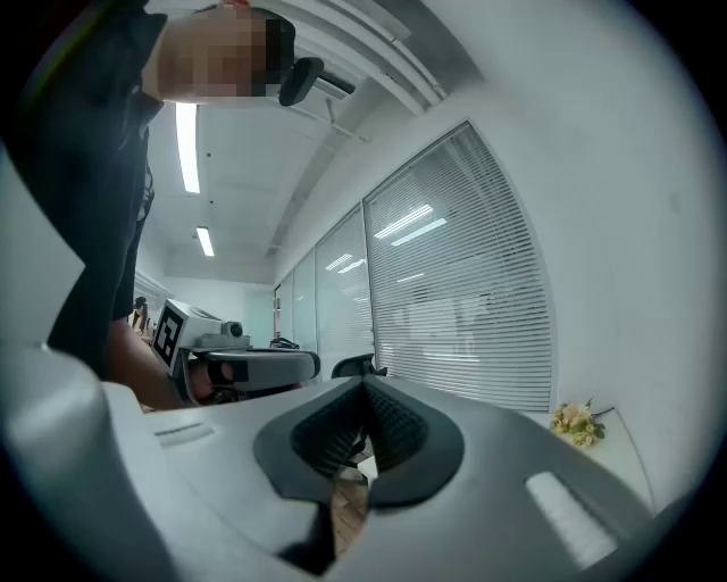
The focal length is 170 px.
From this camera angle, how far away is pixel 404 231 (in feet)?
3.961

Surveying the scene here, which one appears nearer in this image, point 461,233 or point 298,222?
point 461,233

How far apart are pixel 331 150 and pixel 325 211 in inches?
38.51

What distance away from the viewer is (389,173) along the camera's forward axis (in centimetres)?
132.5

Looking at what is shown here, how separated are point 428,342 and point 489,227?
73.7cm

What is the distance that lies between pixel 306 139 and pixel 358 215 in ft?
4.845

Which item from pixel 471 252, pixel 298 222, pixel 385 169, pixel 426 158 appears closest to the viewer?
pixel 471 252

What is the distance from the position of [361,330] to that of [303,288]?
1649 millimetres

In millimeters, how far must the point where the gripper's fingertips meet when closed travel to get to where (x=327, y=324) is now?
2000

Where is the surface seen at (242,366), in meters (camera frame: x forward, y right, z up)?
(0.111, -0.094, -0.060)

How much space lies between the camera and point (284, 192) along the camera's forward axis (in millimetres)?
2701

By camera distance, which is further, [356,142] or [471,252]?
[356,142]

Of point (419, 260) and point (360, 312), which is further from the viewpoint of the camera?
point (360, 312)

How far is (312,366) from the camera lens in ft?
0.463

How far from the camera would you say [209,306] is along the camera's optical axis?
3575mm

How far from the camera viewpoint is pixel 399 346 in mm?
1167

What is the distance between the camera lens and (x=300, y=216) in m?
3.204

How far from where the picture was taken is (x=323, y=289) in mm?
2188

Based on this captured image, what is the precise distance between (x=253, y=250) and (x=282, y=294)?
170.2 centimetres

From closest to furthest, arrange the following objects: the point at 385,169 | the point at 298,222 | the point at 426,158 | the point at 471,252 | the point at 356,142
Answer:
the point at 471,252 → the point at 426,158 → the point at 385,169 → the point at 356,142 → the point at 298,222

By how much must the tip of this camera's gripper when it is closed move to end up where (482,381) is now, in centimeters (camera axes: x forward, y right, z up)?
(60.2, 61.1, -41.3)

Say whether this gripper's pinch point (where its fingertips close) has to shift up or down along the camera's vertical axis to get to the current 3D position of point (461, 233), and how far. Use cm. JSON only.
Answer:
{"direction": "up", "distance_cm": 37.3}

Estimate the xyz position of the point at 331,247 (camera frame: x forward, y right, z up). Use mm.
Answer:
(2094, -399, 531)

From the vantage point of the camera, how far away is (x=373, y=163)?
1.514m

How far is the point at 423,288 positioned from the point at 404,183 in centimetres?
85.3

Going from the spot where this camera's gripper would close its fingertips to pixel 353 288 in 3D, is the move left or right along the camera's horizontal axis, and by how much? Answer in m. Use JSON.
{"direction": "left", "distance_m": 0.081}

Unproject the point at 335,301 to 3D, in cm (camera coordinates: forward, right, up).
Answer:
(190.0, -30.6, -13.6)
